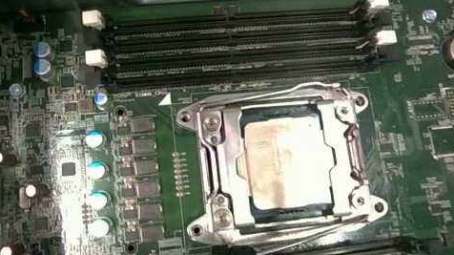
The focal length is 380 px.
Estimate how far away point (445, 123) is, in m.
0.205
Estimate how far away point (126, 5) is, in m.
0.200
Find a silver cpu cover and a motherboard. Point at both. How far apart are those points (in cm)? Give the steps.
Silver cpu cover: pixel (283, 176), depth ~ 18.4 cm
Motherboard: pixel (112, 118), depth ~ 18.8 cm
Offset in the image plane ~ 8.9 cm
Depth offset = 18.8 - 18.4 = 0.4 cm
Total distance = sqrt(offset in the image plane**2 + depth offset**2) = sqrt(8.9**2 + 0.4**2) = 8.9 cm
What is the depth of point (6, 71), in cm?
18.8
